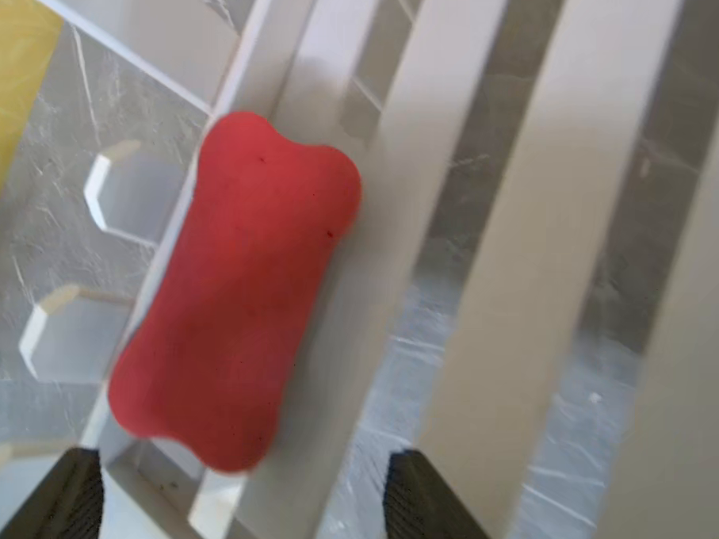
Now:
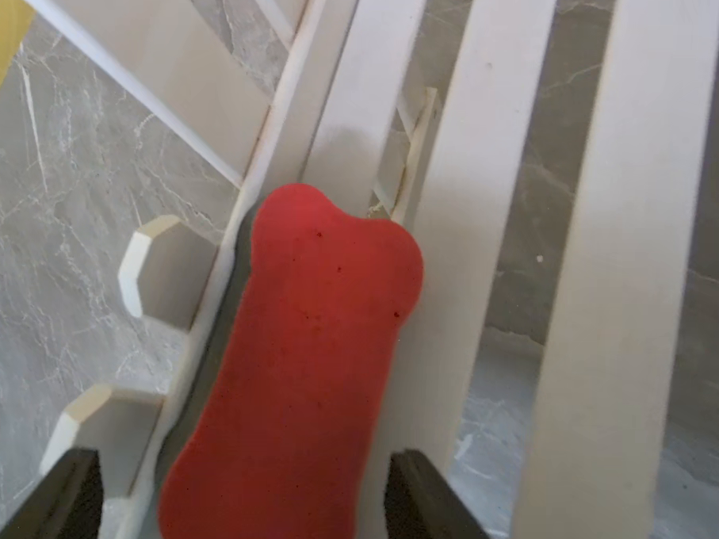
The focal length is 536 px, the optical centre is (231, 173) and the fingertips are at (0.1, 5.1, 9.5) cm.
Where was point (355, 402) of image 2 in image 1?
[285, 310]
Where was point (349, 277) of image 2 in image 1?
[286, 199]
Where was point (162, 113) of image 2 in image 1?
[124, 52]
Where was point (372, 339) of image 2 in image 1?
[304, 255]
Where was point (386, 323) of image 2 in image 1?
[320, 241]
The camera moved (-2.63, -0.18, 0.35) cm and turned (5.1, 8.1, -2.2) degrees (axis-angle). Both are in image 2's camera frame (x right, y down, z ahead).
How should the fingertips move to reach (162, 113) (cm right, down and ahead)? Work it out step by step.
Same point in image 1: (124, 52)
Lens distortion: small
Without the rotation = (124, 52) rotated by (-5.1, -8.1, 2.2) degrees = (49, 92)
Parallax in x = 49 - 162 = -113 px
Pixels from centre = 49 - 231 = -182 px
Depth = (focal length * move right - pixels from centre * move ahead) / parallax = (536 * (-2.63) - (-182) * 0.35) / (-113) = (-1409.68 - (-63.7)) / (-113) = -1345.98 / (-113) = 11.9 cm
Right of the camera = (x - centre x) * depth / focal length = (162 - 231) * 11.9 / 536 = -1.5 cm
Down from the camera = (y - centre y) * depth / focal length = (113 - 173) * 11.9 / 536 = -1.3 cm
From the fingertips = (right, down, depth) - fingertips = (-1.5, -1.3, 11.9) - (0.1, 5.1, 9.5) = (-1.6, -6.4, 2.4) cm
Would the fingertips close on that exact spot? no
